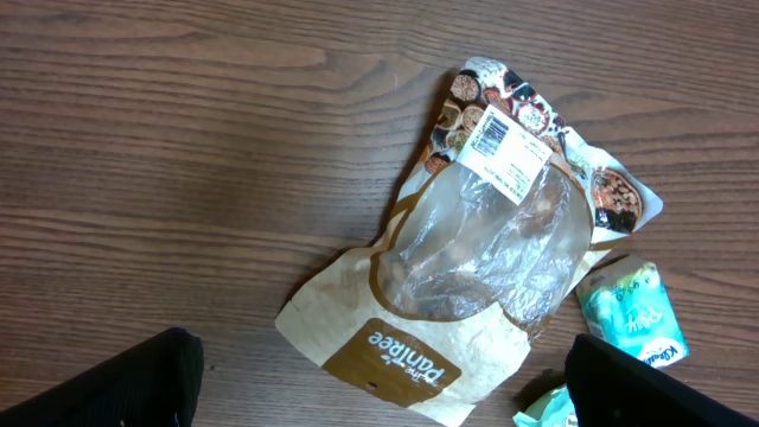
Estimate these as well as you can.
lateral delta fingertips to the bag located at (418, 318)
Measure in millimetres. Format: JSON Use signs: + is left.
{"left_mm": -22}
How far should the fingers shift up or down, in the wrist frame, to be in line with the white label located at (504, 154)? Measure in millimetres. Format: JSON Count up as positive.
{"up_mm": 7}
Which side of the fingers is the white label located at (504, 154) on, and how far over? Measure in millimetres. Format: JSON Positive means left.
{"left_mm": -70}
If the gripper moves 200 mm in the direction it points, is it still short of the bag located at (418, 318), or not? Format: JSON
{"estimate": false}
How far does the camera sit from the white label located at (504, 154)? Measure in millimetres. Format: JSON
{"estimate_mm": 216}
